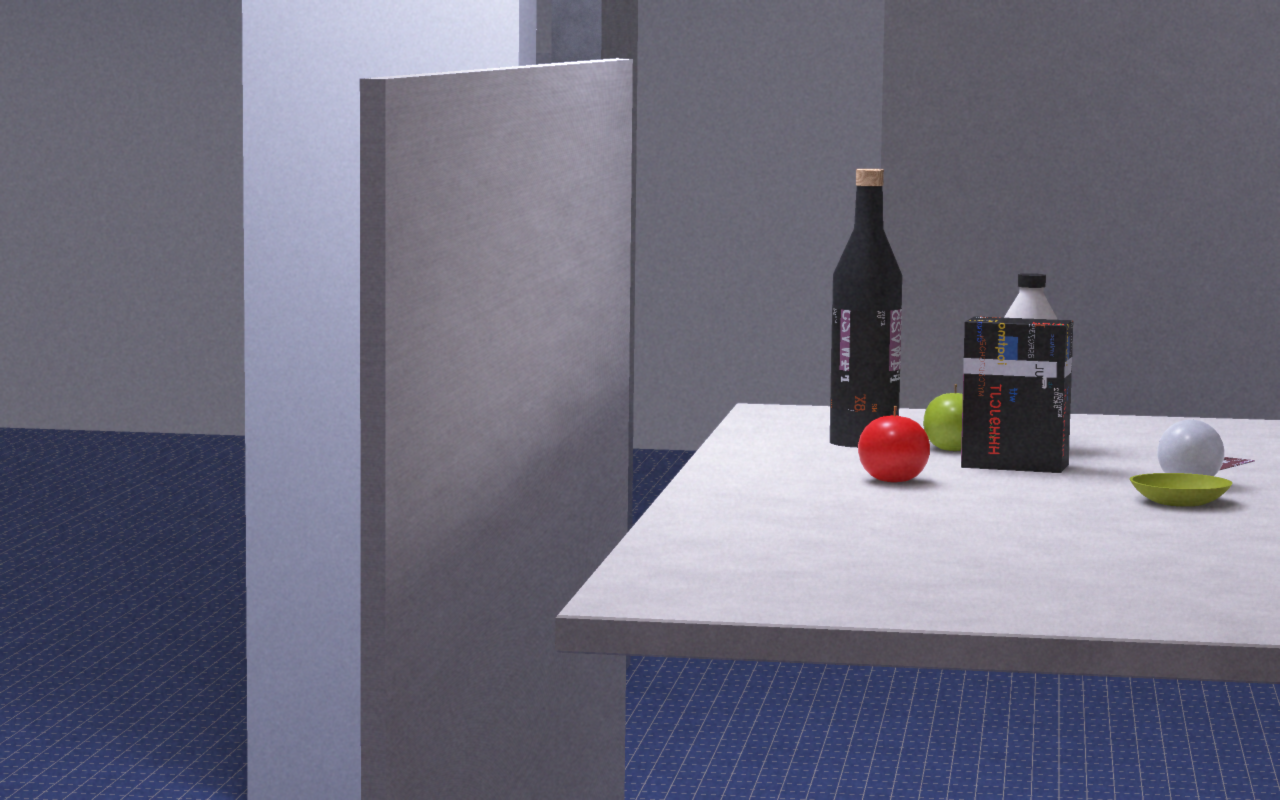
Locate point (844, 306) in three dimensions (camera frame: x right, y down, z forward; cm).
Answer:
(22.2, -10.2, 308.5)

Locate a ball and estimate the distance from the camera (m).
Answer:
(1191, 449), 2.833 m

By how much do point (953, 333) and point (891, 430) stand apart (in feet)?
15.900

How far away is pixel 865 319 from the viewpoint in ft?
10.093

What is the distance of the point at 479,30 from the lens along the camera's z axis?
389.1 centimetres

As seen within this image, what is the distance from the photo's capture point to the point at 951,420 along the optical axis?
3.046 metres

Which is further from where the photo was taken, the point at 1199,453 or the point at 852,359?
the point at 852,359

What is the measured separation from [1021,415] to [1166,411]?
3947mm

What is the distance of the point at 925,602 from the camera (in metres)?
2.274

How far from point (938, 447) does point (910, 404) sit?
15.759 feet

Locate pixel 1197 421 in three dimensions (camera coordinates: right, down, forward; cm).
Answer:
(56.1, 2.2, 285.5)

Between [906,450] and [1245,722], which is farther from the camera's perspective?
[1245,722]

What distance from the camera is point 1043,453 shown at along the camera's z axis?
9.640 feet

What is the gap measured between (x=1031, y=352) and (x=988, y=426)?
0.090 m

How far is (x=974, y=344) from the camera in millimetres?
2945

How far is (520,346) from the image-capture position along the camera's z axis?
9.023 ft

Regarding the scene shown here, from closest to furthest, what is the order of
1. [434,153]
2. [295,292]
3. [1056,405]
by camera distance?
[434,153] < [1056,405] < [295,292]

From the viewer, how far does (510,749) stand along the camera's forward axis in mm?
2763

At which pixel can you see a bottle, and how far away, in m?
[865,321], 3.077 m
